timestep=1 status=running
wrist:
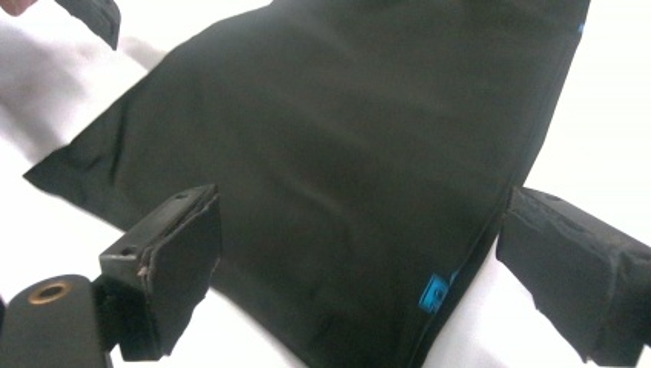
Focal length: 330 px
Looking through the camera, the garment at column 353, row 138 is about 166 mm away.
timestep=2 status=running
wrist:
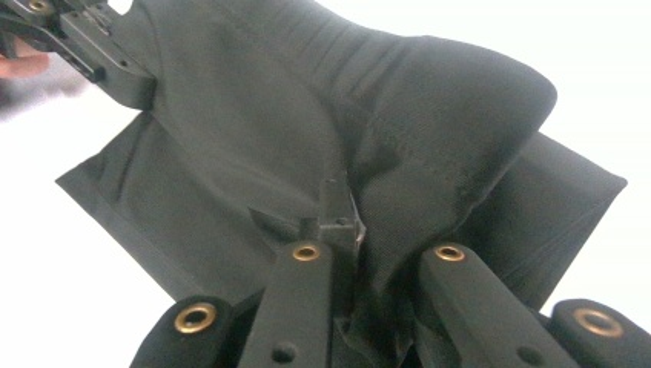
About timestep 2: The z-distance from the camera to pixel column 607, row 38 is 150 mm.
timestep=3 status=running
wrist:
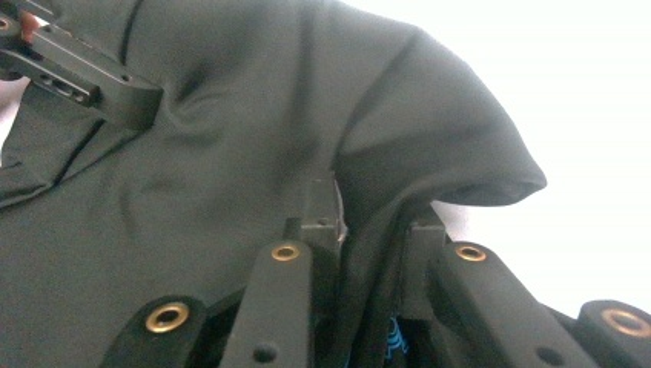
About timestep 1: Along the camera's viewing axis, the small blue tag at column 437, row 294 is 129 mm out.
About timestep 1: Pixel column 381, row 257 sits 137 mm from the camera.
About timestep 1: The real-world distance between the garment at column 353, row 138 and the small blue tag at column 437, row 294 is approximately 80 mm.
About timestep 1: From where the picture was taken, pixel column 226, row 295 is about 140 mm away.
